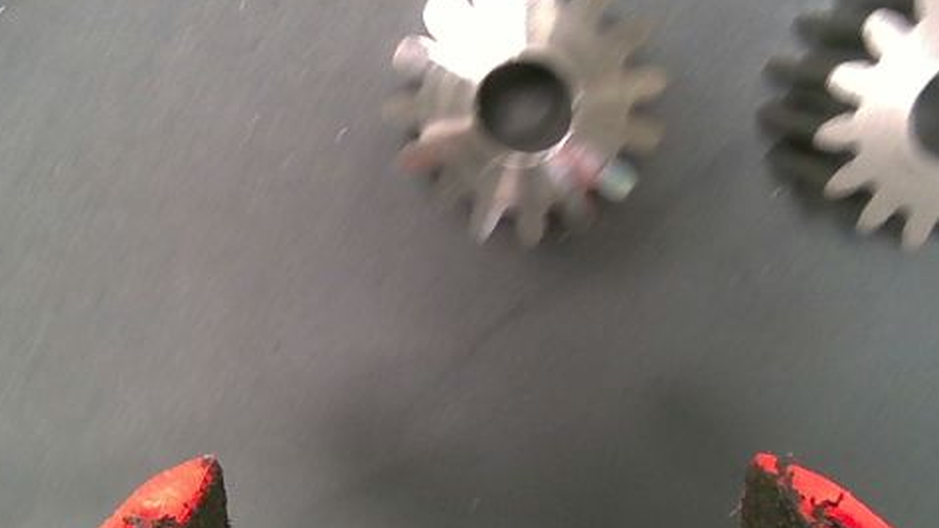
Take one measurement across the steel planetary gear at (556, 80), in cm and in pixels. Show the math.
Real size ≈ 3.9 cm
Opposite edges: (410, 169), (641, 30)
Size in pixels = √((641 − 410)² + (169 − 30)²) = 270 px
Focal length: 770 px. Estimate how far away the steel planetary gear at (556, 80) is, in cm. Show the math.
Distance = focal length × real size / size in pixels = 770 × 3.9 / 270 = 11.1 cm
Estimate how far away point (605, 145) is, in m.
0.114
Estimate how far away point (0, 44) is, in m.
0.136
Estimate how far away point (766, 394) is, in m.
0.154
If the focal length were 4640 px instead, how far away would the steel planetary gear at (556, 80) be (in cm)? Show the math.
Distance = focal length × real size / size in pixels = 4640 × 3.9 / 270 = 67.0 cm
